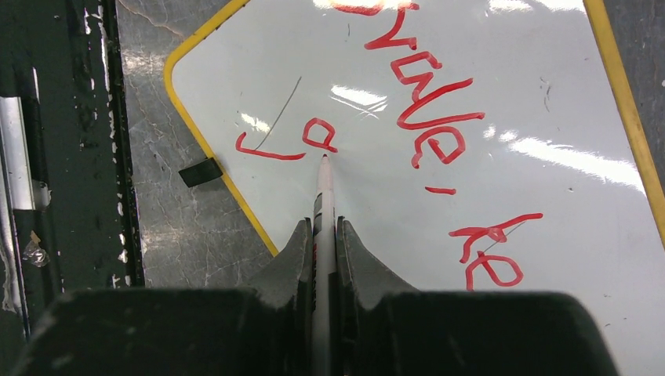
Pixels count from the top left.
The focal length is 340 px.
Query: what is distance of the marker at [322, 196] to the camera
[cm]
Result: approximately 16.1 cm
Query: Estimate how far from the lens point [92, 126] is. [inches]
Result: approximately 8.6 in
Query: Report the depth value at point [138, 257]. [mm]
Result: approximately 235 mm
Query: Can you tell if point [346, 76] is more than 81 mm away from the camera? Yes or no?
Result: yes
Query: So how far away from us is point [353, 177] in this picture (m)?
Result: approximately 0.194 m
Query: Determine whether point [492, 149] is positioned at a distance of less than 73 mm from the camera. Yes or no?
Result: no
